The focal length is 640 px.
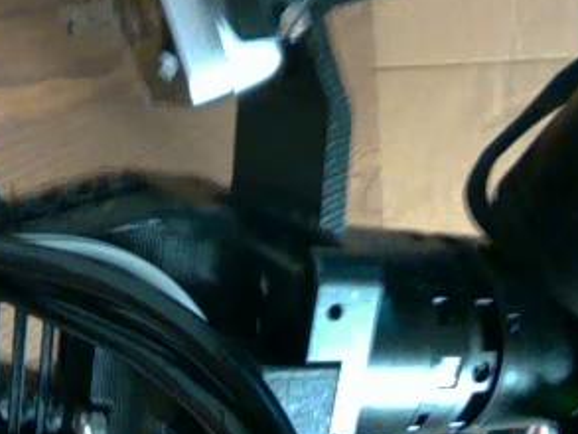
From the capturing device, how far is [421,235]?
6.25 inches

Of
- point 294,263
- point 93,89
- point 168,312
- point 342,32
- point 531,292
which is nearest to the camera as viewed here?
point 168,312

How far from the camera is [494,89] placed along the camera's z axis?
78.2 cm

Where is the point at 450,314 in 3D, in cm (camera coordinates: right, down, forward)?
(3.7, 2.2, 14.4)

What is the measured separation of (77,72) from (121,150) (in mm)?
53

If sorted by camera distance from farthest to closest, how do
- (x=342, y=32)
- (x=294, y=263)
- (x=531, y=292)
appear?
(x=342, y=32) > (x=531, y=292) > (x=294, y=263)

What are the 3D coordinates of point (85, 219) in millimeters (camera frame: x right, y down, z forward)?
(-33, 1, 104)

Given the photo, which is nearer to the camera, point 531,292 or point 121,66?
point 531,292

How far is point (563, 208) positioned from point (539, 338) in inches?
1.41

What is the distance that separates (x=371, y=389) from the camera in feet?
0.440

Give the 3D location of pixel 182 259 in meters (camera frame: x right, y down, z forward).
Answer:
(-0.018, 0.007, 0.110)

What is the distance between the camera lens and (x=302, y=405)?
11.9 centimetres

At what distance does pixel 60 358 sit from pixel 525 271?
0.104m

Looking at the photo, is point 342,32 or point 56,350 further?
point 342,32

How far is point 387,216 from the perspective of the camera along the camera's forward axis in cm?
89.6

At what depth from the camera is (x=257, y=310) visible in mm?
119

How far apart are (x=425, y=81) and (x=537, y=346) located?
69.4cm

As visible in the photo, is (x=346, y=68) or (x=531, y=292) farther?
(x=346, y=68)

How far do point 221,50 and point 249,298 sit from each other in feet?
0.158

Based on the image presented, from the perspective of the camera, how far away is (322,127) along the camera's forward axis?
0.133 meters

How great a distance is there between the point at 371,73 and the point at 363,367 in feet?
2.365

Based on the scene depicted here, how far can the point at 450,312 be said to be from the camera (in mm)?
144

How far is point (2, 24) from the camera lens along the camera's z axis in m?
0.290
